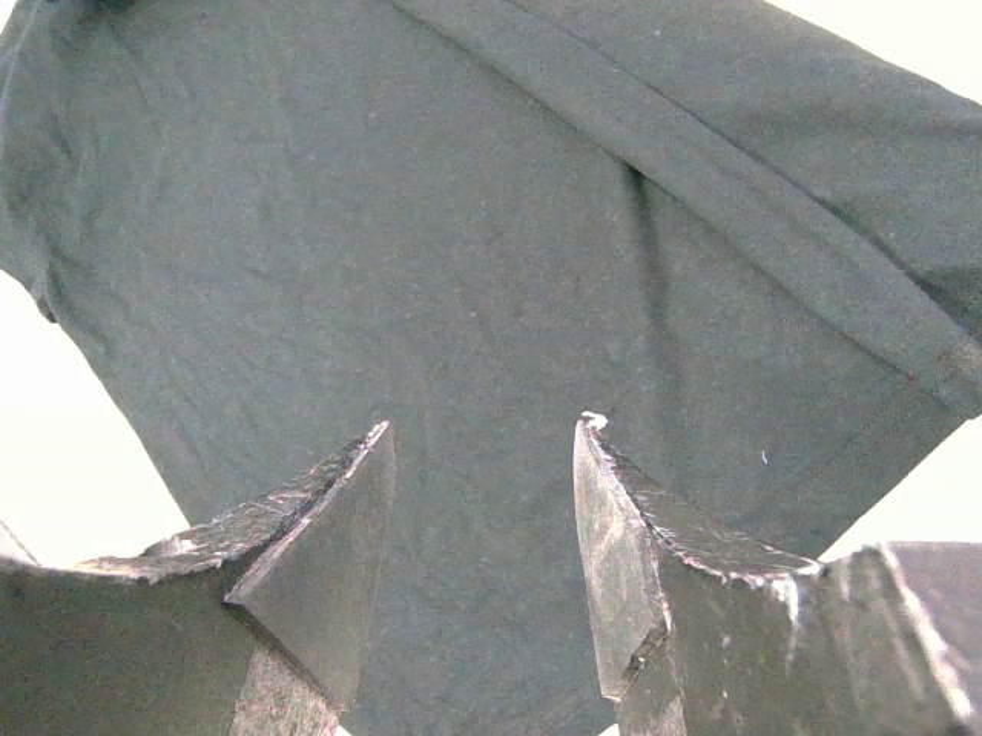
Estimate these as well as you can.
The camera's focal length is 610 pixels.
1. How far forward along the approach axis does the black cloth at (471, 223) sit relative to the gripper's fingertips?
6.5 inches more.
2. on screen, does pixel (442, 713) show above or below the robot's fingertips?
In the picture, pixel (442, 713) is below the robot's fingertips.
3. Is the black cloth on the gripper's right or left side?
Left, no doubt.
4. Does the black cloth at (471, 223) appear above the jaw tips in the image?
Yes.
